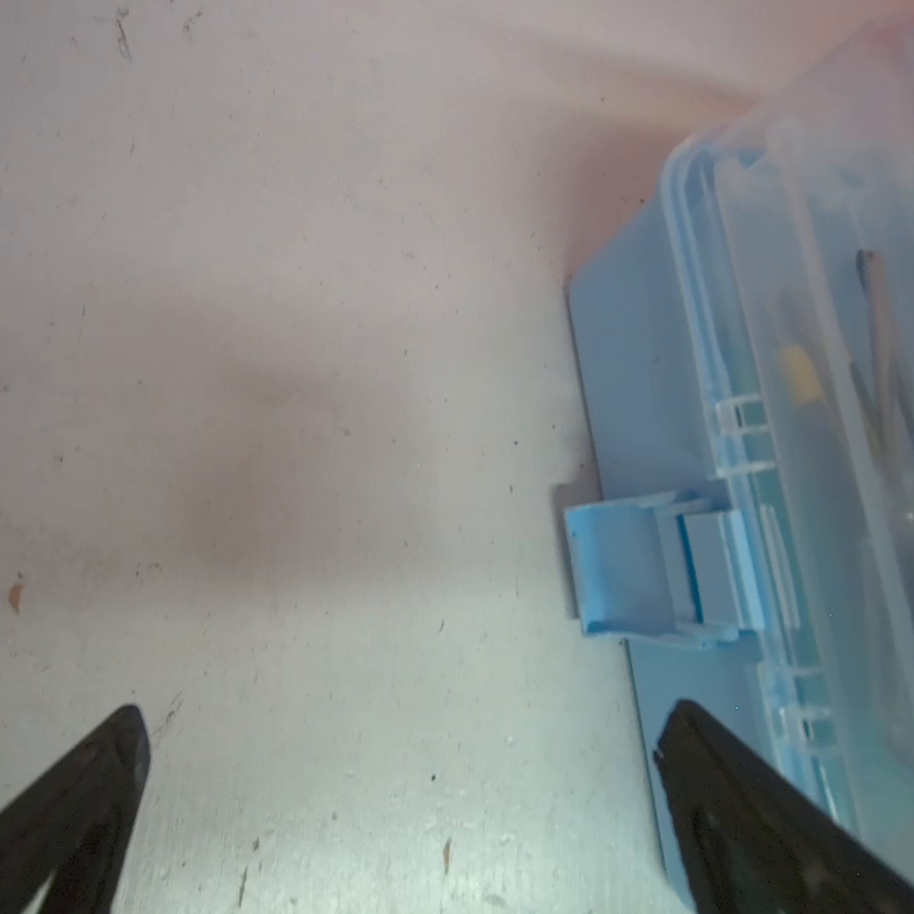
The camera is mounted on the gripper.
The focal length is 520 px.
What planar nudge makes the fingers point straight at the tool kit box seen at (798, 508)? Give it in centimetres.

Right 11.5 cm, up 0.6 cm

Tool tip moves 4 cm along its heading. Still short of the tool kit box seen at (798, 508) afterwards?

Yes

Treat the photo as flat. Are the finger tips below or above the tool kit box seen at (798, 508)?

Below

